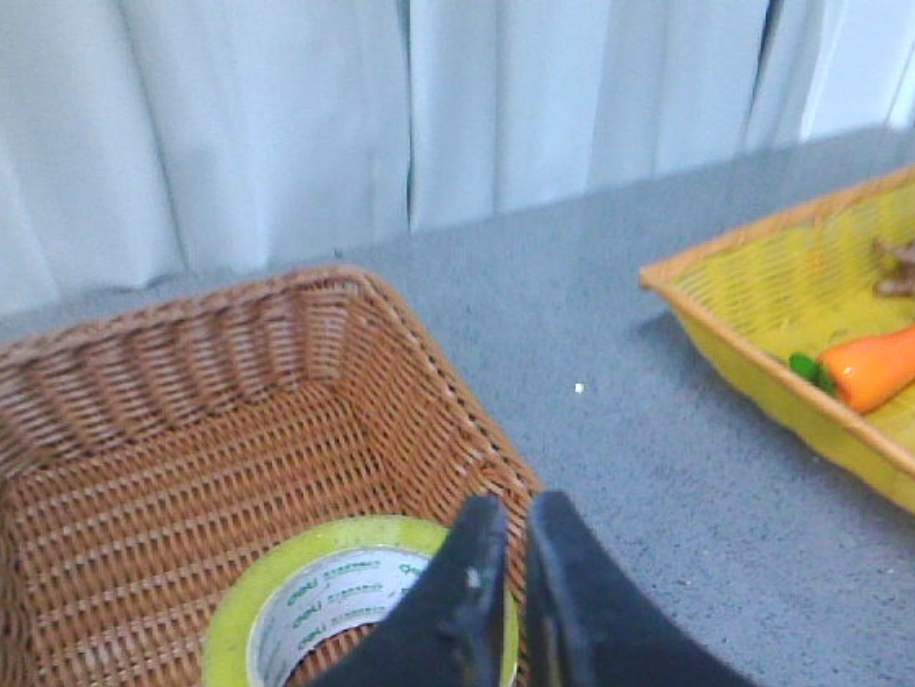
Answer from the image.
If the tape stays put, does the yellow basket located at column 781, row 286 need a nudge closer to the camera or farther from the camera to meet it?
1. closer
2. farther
1

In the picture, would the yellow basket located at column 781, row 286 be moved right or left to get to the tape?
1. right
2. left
2

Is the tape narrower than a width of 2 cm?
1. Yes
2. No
2

